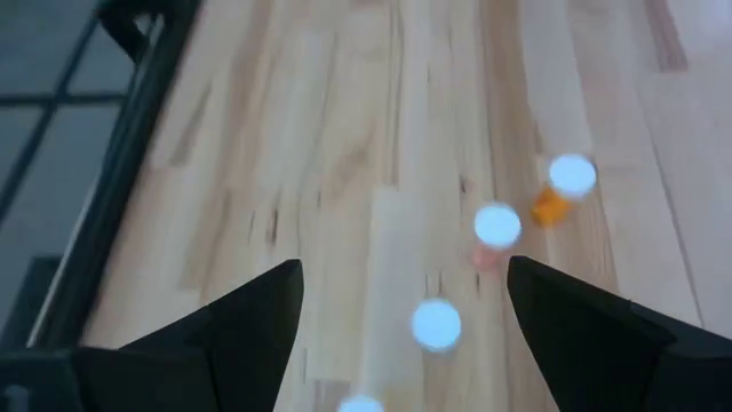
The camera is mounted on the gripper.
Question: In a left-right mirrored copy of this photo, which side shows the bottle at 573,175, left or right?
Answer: left

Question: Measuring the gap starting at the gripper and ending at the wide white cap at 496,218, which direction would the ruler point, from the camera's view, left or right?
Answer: right

